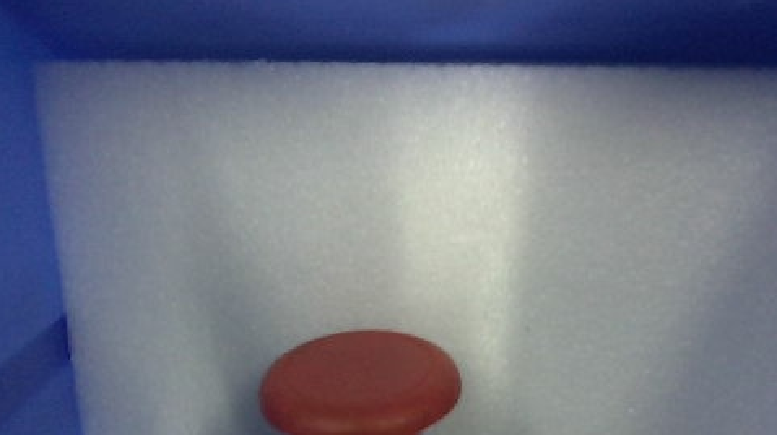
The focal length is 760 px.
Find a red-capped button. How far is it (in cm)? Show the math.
Position in the image: (351, 393)
Edges: (260, 393), (459, 393)
Size in pixels = 459 - 260 = 199 px
True size ~ 3.9 cm
Depth = focal length * true size / size in pixels = 760 * 3.9 / 199 = 14.9 cm
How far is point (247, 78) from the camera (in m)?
0.148
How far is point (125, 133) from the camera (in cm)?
15.1
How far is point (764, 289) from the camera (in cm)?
15.9
